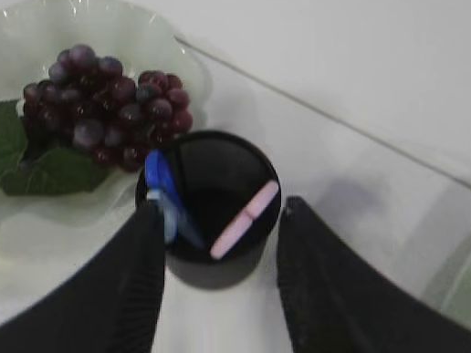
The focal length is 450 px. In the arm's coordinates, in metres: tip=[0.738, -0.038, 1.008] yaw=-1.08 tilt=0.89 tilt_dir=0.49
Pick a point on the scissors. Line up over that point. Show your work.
Scissors: pixel (165, 178)
Spot straight below the gripper: (213, 280)
Offset right in the image ≈ -0.027 m
Offset up in the image ≈ 0.049 m
Image right, in the arm's axes = (cos(yaw), sin(yaw)) = (cos(-1.08), sin(-1.08)) = (0.471, -0.882)
Image up, in the arm's axes = (-sin(yaw), cos(yaw)) = (0.882, 0.471)
Move = offset right × image right + offset up × image up = -0.027 × (0.471, -0.882) + 0.049 × (0.882, 0.471) = (0.031, 0.047) m
Target = tip + move = (0.738, -0.038) + (0.031, 0.047) = (0.769, 0.009) m
Distance to move = √(0.031² + 0.047²) = 0.056 m
Lined up already (within 0.02 m)? 0.056 ≥ 0.02, so no
